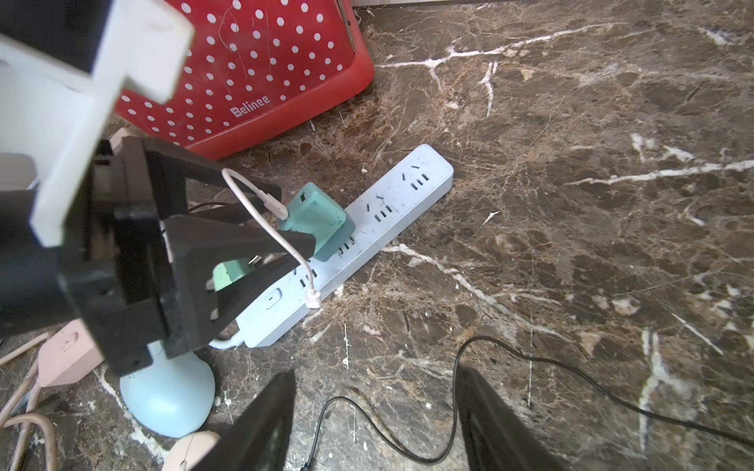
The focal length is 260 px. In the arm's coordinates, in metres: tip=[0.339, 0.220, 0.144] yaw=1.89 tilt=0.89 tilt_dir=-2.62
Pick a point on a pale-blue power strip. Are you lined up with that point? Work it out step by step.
Pale-blue power strip: pixel (412, 187)
Where the gripper would land if lowered vertically: (416, 368)
Error right in the picture: about 0.008 m
Error up in the picture: about 0.138 m
Picture right, in the arm's axes = (cos(yaw), sin(yaw)) = (cos(1.89), sin(1.89)) = (-0.314, 0.949)
Picture up, in the arm's axes = (-sin(yaw), cos(yaw)) = (-0.949, -0.314)
Move = error right * picture right + error up * picture up = 0.008 * (-0.314, 0.949) + 0.138 * (-0.949, -0.314) = (-0.133, -0.036) m
Goal = tip + move = (0.339, 0.220) + (-0.133, -0.036) = (0.206, 0.184) m
Distance to move = sqrt((-0.133)^2 + (-0.036)^2) = 0.138 m
Lined up (within 0.02 m)? 0.138 >= 0.02, so no
